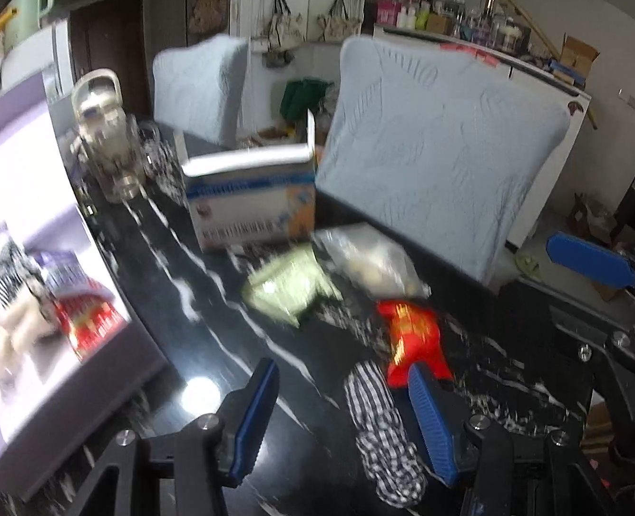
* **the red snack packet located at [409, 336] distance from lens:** 17.8 centimetres
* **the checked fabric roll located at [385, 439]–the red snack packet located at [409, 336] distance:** 6.9 centimetres
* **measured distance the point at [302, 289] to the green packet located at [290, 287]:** 1.0 centimetres
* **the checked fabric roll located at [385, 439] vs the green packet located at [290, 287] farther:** the green packet
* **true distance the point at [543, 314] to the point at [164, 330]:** 24.8 centimetres
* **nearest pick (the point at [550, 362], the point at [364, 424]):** the point at [364, 424]
